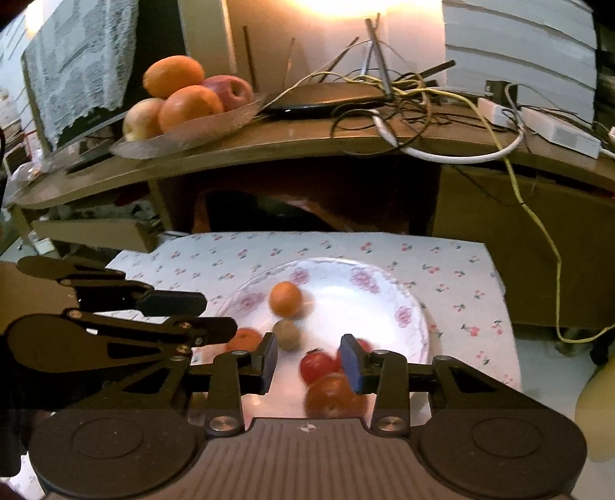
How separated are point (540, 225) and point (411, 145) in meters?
0.176

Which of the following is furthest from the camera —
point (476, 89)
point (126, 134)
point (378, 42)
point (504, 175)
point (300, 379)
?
point (476, 89)

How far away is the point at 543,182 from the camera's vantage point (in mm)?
233

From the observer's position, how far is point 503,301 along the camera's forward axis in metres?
0.241

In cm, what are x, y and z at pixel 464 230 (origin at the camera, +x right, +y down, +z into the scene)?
(19.0, -5.0, 31.1)

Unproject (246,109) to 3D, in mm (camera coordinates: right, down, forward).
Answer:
(-77, -196, 300)

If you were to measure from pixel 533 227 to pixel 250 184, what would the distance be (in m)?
0.402

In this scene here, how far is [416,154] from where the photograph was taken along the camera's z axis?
0.825 ft

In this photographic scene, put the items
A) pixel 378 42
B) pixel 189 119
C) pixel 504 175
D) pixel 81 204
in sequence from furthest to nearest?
pixel 81 204 → pixel 378 42 → pixel 189 119 → pixel 504 175

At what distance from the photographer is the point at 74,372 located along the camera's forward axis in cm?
7.3

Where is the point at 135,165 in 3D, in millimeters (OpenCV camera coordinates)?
(-265, -160, 352)

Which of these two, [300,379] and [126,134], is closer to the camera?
[300,379]

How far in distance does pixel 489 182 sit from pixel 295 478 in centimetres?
32.8

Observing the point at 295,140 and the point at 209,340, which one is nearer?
the point at 209,340

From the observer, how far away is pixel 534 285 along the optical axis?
1.031 ft

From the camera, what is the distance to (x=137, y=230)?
381 millimetres

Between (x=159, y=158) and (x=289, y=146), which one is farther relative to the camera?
(x=159, y=158)

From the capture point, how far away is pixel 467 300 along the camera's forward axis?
25.2 centimetres

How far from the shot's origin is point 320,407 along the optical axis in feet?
0.518

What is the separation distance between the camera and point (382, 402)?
6.5 cm

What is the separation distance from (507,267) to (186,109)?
454 mm

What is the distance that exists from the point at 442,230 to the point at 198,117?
31.5 centimetres

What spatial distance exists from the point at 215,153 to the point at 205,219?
0.157 m
